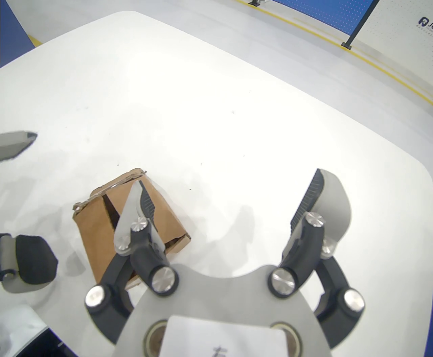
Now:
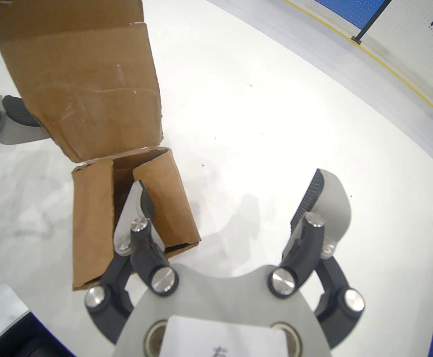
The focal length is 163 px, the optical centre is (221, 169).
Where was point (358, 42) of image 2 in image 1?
[349, 48]
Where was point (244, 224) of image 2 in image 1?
[240, 231]
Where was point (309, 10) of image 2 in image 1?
[297, 23]
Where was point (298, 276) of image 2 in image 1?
on the gripper
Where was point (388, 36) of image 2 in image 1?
[377, 38]
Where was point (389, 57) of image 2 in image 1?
[381, 58]
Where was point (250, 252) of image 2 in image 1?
[246, 256]
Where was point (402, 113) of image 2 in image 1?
[399, 112]
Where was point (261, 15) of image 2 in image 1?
[252, 32]
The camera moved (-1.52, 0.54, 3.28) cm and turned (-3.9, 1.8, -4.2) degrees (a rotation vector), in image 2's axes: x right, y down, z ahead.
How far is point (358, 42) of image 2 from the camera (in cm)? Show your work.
In image 1: (349, 48)
Lens distortion: too large to triangulate
Depth by eye: about 207.4 cm
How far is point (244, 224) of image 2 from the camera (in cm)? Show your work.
In image 1: (240, 231)
Lens distortion: small
With the camera's turn undone = (240, 231) rotated by (3.9, -1.8, 4.2) degrees = (230, 219)
Shift in x = 230 - 244 = -14 px
Pixels from centre = 230 - 221 = 9 px
Depth = (focal length * move right - pixels from centre * move ahead) / shift = (163 * (-1.52) - 9 * 3.28) / (-14) = (-247.76 - 29.52) / (-14) = -277.28 / (-14) = 19.8 cm
